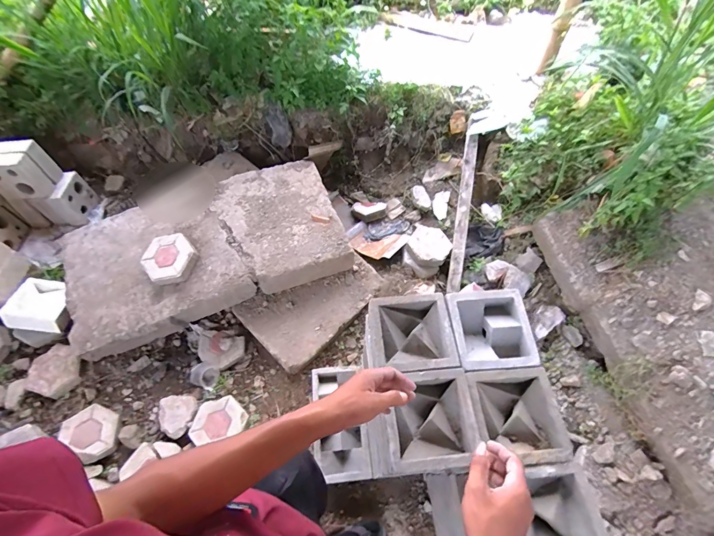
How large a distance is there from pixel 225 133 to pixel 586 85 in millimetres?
1812

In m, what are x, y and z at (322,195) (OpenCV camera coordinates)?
(-0.163, -0.338, 1.631)

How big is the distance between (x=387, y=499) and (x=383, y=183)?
151.3cm

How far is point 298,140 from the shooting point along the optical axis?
6.386ft

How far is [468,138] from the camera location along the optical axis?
1.842m

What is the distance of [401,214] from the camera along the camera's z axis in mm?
1939

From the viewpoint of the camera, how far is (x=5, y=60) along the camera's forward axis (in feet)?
4.848

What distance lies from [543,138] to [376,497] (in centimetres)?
166.2

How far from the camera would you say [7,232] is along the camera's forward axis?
1.673 m

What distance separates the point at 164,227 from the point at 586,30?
8.522ft

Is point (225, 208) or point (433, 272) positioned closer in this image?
point (225, 208)

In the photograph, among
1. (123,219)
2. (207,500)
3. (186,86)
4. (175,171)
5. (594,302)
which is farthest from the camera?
(175,171)

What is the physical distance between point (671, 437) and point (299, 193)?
168.1cm

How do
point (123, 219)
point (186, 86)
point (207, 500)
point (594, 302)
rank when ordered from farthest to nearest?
point (186, 86) → point (123, 219) → point (594, 302) → point (207, 500)

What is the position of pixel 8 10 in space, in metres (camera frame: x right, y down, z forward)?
(-1.326, -0.982, 1.330)

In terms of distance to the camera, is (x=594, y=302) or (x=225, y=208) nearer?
(x=594, y=302)

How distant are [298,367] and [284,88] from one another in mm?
1339

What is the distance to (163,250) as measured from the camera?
141.6cm

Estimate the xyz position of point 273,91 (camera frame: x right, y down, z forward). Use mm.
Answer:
(-426, -901, 1780)

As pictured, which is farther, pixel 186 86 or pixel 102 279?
pixel 186 86

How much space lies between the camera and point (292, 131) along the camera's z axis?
1982 millimetres

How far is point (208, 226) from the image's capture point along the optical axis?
151.4cm

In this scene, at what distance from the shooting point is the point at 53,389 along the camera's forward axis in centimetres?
139.8
